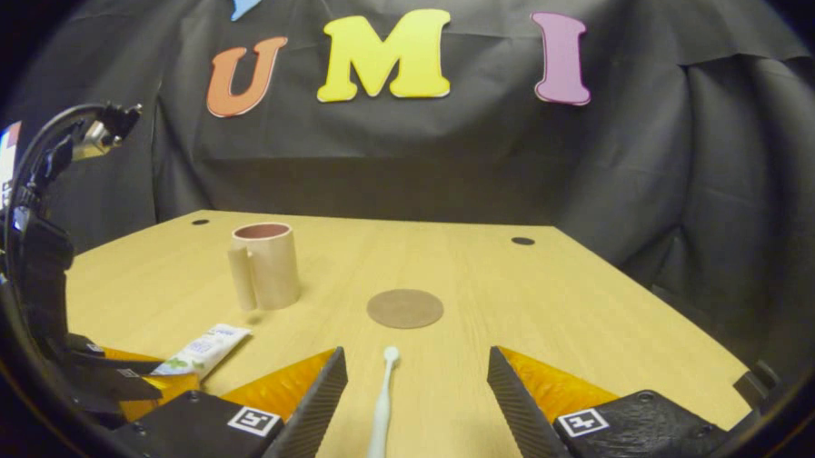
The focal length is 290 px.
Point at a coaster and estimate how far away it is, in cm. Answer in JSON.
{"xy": [402, 308], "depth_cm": 31.9}
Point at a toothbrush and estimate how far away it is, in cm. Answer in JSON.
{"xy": [381, 408], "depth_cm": 16.3}
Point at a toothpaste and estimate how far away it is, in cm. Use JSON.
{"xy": [207, 344], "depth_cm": 18.8}
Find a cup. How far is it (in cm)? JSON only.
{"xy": [263, 265], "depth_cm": 27.4}
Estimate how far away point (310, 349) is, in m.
0.230
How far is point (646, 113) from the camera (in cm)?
56.4
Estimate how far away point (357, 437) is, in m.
0.138
